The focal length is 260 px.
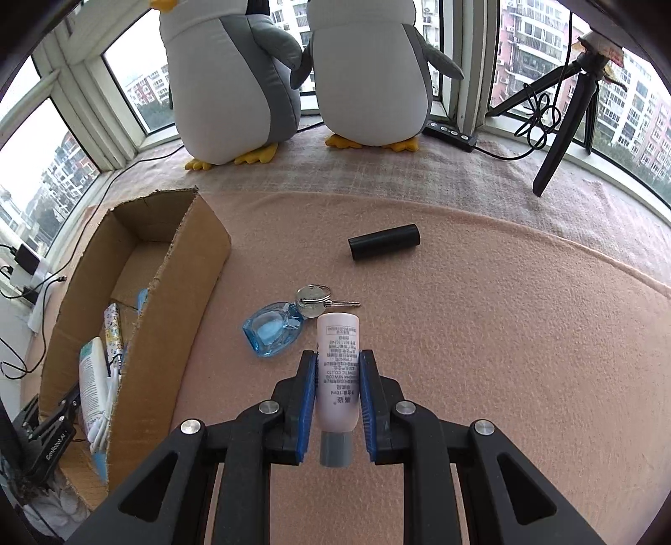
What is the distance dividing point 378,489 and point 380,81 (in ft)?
1.04

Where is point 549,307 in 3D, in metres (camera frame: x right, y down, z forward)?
(0.163, 0.013, 0.149)

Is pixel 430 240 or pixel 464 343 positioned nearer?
pixel 464 343

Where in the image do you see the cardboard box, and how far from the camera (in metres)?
(185, 285), 0.157 metres

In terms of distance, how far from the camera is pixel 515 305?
0.16 meters

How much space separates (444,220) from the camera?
0.645ft

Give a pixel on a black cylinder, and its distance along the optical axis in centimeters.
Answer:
(384,247), 18.2 centimeters

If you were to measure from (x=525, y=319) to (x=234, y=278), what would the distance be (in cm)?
22.8

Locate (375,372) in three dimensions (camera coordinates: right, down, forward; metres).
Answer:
(0.015, 0.032, 0.097)

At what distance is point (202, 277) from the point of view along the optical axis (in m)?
0.18

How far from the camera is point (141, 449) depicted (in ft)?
0.36

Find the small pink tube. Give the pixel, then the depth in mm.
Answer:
(338, 373), 107 mm

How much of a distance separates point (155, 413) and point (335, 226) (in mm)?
200

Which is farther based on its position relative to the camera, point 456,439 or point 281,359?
point 281,359

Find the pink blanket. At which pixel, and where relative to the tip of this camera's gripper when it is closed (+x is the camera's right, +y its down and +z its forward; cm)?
[503, 356], offset (11.0, 0.7, 1.3)

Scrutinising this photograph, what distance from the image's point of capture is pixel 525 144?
24.1cm

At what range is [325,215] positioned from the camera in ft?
0.71

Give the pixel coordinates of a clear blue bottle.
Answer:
[273, 331]

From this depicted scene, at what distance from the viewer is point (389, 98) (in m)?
0.19

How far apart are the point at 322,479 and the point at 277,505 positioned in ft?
0.12

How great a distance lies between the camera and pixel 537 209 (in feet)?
0.63

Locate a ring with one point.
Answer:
[318, 300]

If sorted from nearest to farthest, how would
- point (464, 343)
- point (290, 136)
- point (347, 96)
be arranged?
point (464, 343), point (347, 96), point (290, 136)
